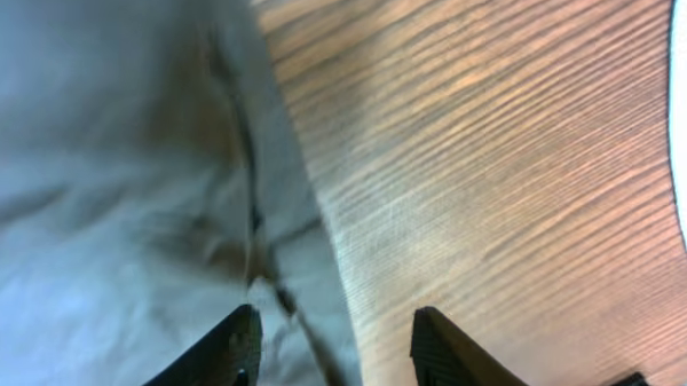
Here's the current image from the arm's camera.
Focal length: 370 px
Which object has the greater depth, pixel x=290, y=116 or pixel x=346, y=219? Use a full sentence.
Of pixel x=290, y=116 and pixel x=346, y=219, the more remote from the camera is pixel x=346, y=219.

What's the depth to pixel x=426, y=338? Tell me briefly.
The scene depth at pixel x=426, y=338 is 8.3 cm.

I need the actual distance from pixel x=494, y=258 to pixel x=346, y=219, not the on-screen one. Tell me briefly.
distance from pixel x=494, y=258 to pixel x=346, y=219 is roughly 9.3 cm

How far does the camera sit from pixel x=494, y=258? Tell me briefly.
Pixel x=494, y=258 is at a depth of 21.2 cm.

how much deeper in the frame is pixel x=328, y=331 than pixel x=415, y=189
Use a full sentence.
Pixel x=328, y=331 is more remote from the camera than pixel x=415, y=189 by 3.0 cm.

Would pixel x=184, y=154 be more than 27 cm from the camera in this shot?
No.

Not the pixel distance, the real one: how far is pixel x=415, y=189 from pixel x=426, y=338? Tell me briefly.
Pixel x=415, y=189 and pixel x=426, y=338 sit about 10.4 cm from each other.

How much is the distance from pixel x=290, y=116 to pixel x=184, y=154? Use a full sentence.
The direct distance between pixel x=290, y=116 and pixel x=184, y=154 works out to 4.6 cm.

